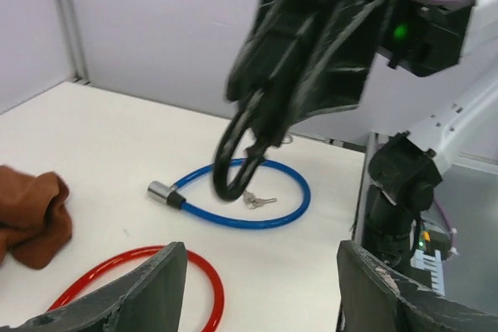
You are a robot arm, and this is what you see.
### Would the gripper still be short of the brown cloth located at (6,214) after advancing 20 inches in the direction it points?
no

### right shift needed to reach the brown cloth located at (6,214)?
no

